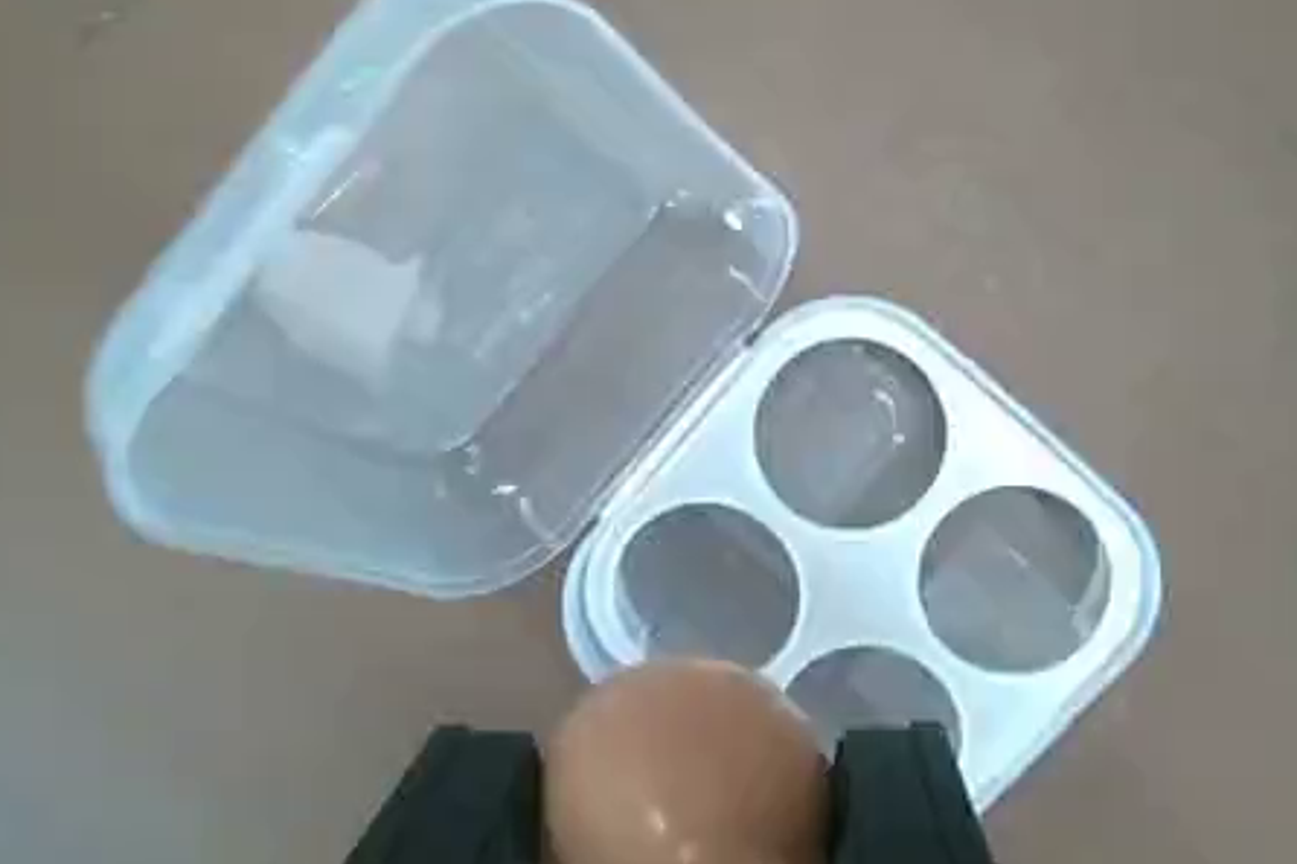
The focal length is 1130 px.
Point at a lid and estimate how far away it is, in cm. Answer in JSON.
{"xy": [478, 257], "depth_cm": 20.8}
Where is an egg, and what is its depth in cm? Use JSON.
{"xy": [684, 856], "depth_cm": 12.5}
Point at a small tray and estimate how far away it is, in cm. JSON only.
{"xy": [446, 338], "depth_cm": 21.7}
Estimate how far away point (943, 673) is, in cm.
24.1
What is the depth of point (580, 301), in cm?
23.2
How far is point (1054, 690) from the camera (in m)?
0.24
